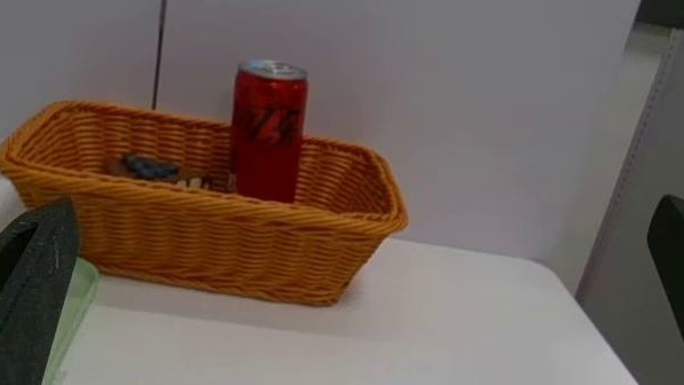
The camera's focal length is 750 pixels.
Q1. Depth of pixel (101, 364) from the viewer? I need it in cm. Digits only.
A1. 43.4

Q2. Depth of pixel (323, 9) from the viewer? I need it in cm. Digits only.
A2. 64.8

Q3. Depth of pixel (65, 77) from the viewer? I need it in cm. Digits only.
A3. 65.6

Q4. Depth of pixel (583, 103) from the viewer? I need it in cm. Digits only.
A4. 69.4

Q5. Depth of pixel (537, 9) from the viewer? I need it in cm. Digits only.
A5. 66.0

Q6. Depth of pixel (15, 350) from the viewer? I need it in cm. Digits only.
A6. 8.9

